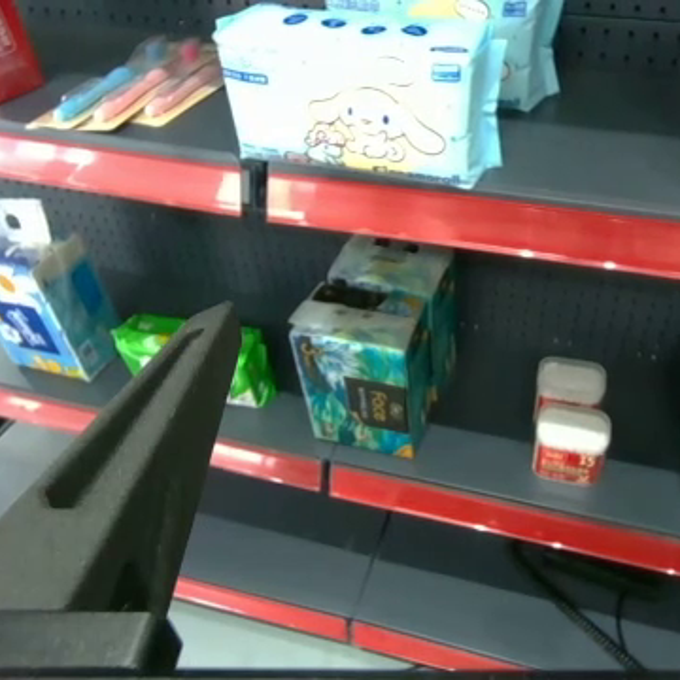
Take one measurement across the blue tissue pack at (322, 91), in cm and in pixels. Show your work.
True size ≈ 20.5 cm
Edges: (227, 83), (496, 106)
Size in pixels = √((496 - 227)² + (106 - 83)²) = 270 px
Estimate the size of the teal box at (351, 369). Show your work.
True size ≈ 15.3 cm
Edges: (298, 366), (430, 374)
Size in pixels = √((430 - 298)² + (374 - 366)²) = 132 px
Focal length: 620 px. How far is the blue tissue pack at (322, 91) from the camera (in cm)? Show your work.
Distance = focal length × true size / size in pixels = 620 × 20.5 / 270 = 47.1 cm
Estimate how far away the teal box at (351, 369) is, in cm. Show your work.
Distance = focal length × true size / size in pixels = 620 × 15.3 / 132 = 71.9 cm
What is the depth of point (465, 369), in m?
0.869
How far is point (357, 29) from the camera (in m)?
0.448
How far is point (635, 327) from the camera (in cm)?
83.6
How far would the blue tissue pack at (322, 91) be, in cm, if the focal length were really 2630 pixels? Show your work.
Distance = focal length × true size / size in pixels = 2630 × 20.5 / 270 = 199.7 cm
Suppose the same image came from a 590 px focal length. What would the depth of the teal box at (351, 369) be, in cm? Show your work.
Distance = focal length × true size / size in pixels = 590 × 15.3 / 132 = 68.4 cm
